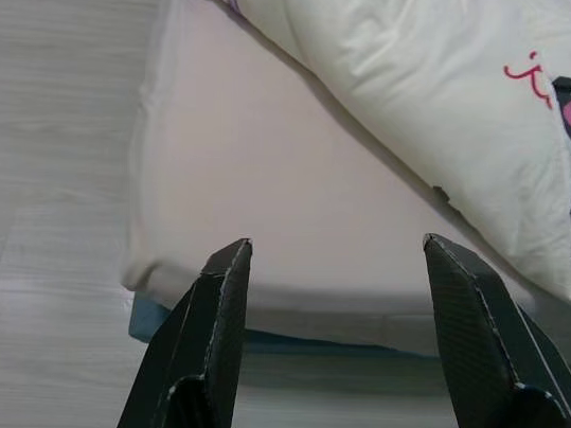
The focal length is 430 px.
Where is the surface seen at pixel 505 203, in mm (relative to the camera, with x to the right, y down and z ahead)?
(177, -8, 344)

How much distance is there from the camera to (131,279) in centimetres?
35.6

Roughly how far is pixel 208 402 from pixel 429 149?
328 millimetres

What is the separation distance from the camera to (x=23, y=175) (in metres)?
0.802

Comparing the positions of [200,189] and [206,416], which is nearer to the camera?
[206,416]

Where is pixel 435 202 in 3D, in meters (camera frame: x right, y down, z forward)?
(0.135, -0.010, 0.385)

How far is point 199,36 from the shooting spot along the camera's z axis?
0.428 meters

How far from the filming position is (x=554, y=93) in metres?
0.349

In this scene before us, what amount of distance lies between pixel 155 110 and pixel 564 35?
40.4 cm

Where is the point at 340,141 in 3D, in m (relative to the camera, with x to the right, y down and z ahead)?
(0.051, -0.067, 0.396)

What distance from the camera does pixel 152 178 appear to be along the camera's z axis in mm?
371

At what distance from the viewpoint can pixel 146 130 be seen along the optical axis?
389mm

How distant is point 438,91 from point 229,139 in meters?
0.181

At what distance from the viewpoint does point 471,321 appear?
83mm

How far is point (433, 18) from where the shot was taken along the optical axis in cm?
35.7

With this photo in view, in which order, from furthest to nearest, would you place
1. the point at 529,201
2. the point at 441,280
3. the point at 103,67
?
the point at 103,67 > the point at 529,201 > the point at 441,280

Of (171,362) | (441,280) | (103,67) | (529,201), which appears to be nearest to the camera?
(171,362)

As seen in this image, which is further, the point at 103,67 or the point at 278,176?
the point at 103,67

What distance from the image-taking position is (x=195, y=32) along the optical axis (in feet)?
1.412

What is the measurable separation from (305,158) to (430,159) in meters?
0.107

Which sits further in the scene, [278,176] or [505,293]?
[278,176]

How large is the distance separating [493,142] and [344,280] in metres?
0.161

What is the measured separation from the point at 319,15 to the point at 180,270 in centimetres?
24.7
